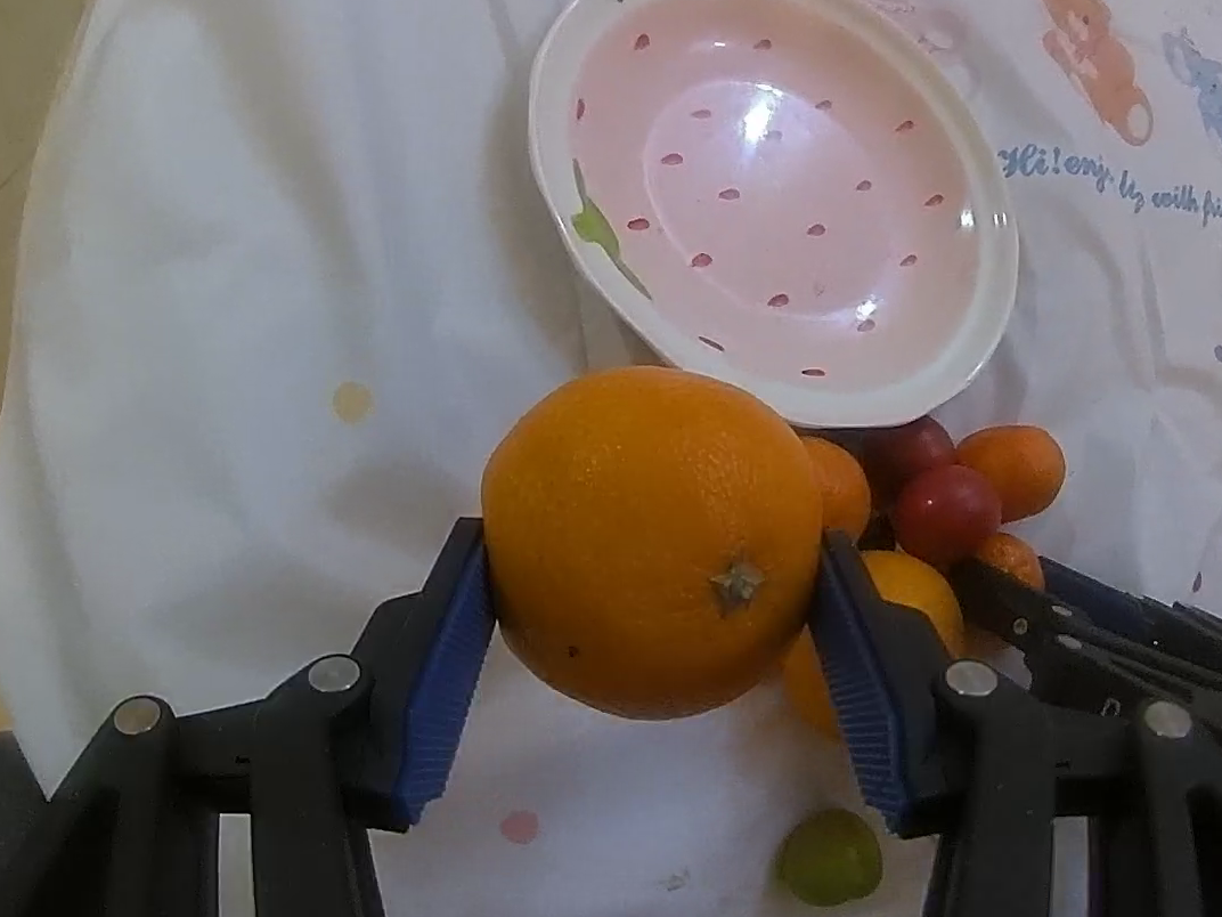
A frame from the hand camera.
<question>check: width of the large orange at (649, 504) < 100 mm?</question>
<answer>yep</answer>
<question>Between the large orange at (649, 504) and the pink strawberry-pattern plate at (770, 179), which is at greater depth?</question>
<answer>pink strawberry-pattern plate</answer>
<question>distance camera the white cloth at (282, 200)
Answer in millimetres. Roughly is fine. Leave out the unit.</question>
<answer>181</answer>
